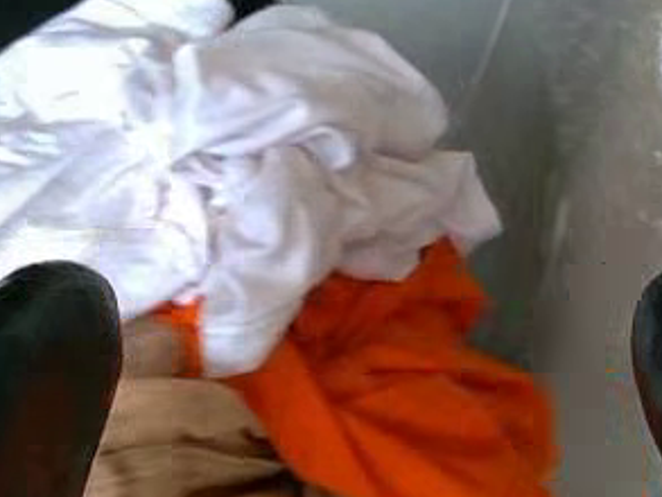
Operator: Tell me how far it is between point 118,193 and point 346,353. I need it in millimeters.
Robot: ~97 millimeters.
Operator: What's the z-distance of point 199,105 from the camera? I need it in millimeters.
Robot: ~301 millimeters.
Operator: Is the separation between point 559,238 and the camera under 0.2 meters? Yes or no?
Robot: No.
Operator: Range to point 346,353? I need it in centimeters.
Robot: ~31.1 centimeters.
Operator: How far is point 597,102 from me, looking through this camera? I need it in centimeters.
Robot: ~37.1 centimeters.
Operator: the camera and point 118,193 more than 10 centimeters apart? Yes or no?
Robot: Yes.
